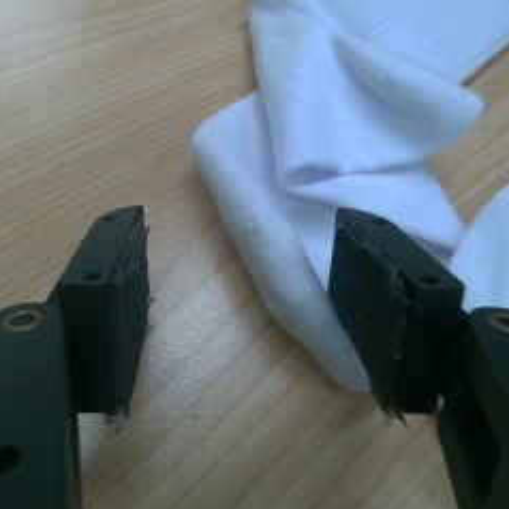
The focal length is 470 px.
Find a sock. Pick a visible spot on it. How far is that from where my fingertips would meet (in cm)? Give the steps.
Where the fingertips would meet: pixel (251, 265), depth ≈ 11.2 cm
Sock: pixel (321, 144), depth ≈ 11.3 cm
Ahead = object depth - fingertip depth = 11.3 - 11.2 = 0.1 cm
Right of the fingertips ≈ 1.7 cm
Down from the fingertips ≈ -2.9 cm
Straight-line distance = √(ahead² + right² + down²) = √(0.1² + 1.7² + (-2.9)²) = 3.4 cm
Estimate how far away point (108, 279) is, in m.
0.074
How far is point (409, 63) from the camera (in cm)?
11.2
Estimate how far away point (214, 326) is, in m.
0.114
